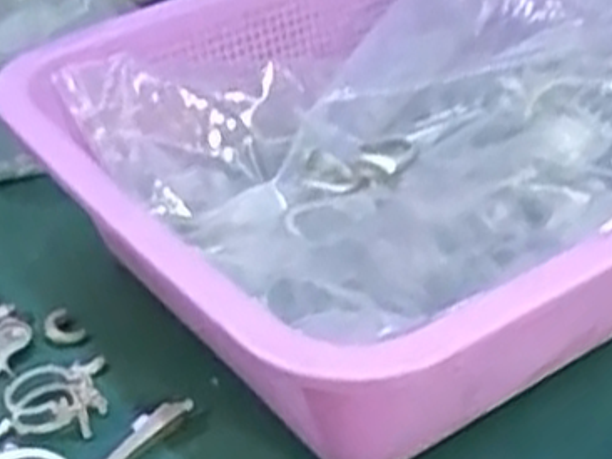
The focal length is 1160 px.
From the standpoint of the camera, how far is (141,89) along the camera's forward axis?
0.435m

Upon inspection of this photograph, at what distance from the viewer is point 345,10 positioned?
49.8 centimetres

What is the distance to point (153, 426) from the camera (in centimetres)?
38.0

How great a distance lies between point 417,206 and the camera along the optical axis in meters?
0.411

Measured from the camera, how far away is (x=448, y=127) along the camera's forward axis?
45.9 cm

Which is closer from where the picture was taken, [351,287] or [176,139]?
[351,287]

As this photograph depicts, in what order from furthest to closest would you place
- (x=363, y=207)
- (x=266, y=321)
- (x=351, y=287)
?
(x=363, y=207) → (x=351, y=287) → (x=266, y=321)

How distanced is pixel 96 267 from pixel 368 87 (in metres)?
0.134

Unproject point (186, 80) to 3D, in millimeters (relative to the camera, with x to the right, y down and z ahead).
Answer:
(-46, -58, 453)

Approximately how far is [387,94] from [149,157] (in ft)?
0.336

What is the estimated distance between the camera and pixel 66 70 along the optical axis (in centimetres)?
43.1

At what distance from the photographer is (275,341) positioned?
1.004 feet

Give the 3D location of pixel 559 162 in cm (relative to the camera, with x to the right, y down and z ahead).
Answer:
(9.1, -2.4, 42.1)

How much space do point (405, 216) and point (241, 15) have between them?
12.1cm

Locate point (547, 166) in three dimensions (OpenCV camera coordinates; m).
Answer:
(0.087, -0.023, 0.418)

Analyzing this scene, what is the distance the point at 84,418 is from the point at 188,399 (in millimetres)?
35

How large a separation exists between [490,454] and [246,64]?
0.194 meters

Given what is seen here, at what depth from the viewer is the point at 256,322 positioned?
12.14 inches

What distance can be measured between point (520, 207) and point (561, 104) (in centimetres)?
6.1

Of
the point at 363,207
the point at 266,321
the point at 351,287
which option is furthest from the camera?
the point at 363,207

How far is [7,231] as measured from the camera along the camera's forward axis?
1.610 ft

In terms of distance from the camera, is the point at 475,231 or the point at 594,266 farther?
the point at 475,231
